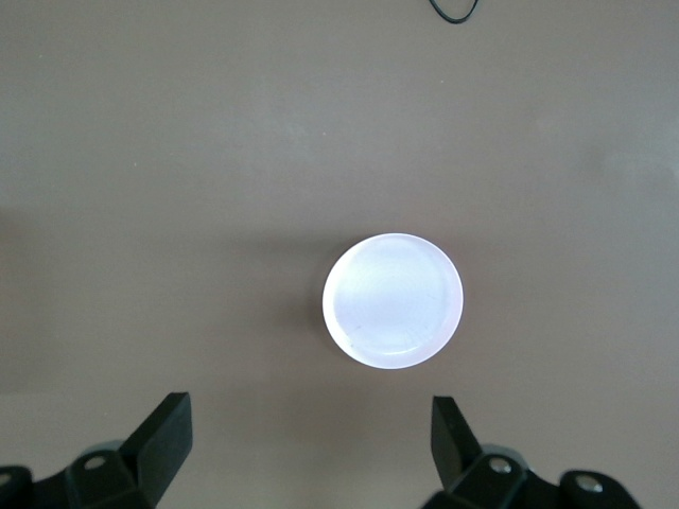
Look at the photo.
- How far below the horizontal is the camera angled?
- Approx. 80°
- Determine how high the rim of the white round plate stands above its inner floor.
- Approx. 0.011 metres
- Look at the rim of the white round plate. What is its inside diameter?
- Approx. 0.172 metres
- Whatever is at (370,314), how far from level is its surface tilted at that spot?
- Approx. 1°
